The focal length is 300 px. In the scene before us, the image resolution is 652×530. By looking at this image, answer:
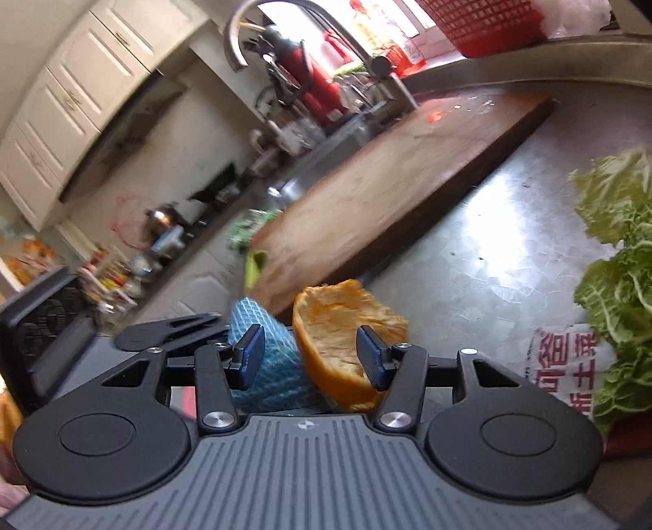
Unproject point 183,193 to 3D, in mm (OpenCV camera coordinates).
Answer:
(-845, -432, 1729)

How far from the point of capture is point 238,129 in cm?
163.2

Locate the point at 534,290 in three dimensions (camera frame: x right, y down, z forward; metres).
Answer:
(0.133, 0.017, 0.152)

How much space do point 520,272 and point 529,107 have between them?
0.820 feet

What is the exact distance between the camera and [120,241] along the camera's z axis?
174.0cm

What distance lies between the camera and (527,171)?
0.223 metres

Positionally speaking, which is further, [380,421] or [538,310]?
[538,310]

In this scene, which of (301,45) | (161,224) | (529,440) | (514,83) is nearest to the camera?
(529,440)

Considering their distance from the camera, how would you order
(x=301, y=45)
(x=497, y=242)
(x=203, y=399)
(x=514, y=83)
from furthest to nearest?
(x=301, y=45), (x=514, y=83), (x=497, y=242), (x=203, y=399)

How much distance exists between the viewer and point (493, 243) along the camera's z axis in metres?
0.203

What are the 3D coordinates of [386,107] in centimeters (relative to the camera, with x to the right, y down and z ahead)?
(12.9, -29.7, 51.9)

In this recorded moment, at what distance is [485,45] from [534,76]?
82 mm

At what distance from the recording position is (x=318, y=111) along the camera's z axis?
2.863 feet

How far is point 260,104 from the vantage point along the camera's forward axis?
1367 millimetres

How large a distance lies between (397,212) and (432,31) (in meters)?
0.574

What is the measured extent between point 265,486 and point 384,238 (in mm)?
269

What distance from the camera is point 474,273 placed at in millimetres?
198

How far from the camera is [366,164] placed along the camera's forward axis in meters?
0.487

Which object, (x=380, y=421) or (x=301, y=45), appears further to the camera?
(x=301, y=45)

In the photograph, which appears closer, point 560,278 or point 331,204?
point 560,278

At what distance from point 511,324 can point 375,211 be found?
21.7 cm

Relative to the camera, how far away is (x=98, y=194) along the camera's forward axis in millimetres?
1584

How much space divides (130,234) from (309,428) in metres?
2.115
